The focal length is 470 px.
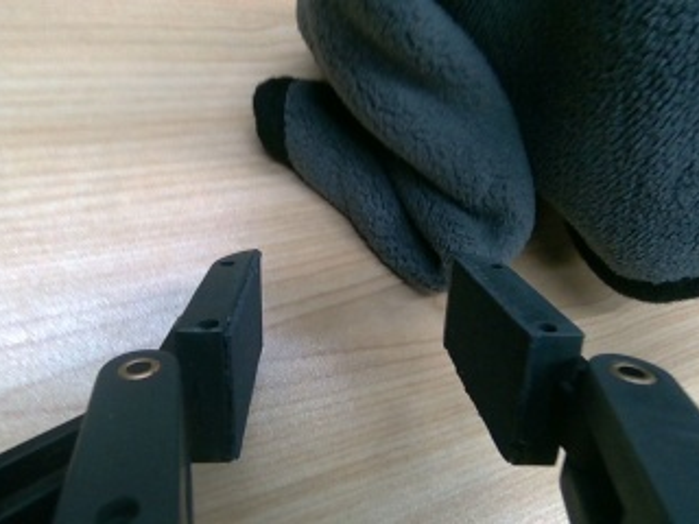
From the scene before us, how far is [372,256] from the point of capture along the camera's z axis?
0.14 m

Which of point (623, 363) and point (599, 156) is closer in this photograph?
point (623, 363)

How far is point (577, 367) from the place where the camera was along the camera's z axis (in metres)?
0.07

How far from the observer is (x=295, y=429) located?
107mm

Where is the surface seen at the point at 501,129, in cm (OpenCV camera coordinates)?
(3.7, -3.3, 12.1)

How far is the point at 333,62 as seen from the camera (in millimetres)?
114

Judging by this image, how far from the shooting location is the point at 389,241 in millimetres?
137

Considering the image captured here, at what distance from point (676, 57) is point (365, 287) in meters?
0.08

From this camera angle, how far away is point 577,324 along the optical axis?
150mm

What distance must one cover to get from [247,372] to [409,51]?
0.248 ft

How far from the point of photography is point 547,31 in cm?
10.8

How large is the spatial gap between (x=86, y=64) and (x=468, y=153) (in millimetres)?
122

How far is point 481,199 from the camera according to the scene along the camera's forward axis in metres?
0.12

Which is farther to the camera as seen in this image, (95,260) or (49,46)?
(49,46)

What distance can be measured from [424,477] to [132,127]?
12.5 centimetres

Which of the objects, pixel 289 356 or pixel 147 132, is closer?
pixel 289 356

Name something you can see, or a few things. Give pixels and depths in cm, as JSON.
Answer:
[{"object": "cloth", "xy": [547, 121], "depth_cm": 11.9}]

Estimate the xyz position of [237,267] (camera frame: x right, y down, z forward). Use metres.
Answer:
(-0.022, 0.001, 0.089)
